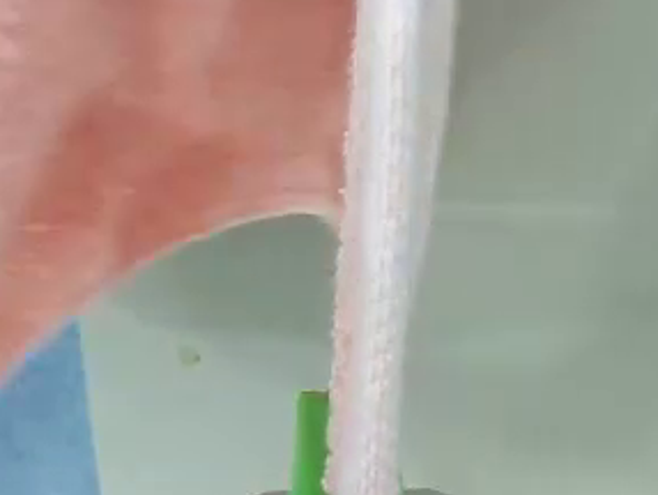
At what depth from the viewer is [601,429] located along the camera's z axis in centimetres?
54.2

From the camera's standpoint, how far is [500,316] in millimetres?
542

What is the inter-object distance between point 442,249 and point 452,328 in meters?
0.055

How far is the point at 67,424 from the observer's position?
6.327 feet

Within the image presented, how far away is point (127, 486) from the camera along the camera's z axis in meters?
0.705

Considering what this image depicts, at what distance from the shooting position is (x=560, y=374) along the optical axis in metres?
0.540

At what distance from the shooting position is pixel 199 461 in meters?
0.666

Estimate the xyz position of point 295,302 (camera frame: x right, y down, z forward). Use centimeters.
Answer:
(-2.4, 3.9, 58.9)

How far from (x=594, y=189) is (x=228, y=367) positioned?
30.0 centimetres

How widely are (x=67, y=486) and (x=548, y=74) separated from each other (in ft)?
6.097

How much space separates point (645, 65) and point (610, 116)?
3.7 centimetres

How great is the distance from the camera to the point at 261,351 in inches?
24.06

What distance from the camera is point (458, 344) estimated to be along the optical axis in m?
0.557

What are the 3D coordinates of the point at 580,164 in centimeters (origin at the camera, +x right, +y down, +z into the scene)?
(15.4, -5.0, 49.4)

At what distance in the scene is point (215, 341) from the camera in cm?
62.3

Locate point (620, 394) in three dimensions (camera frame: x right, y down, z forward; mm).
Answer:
(194, 100, 531)
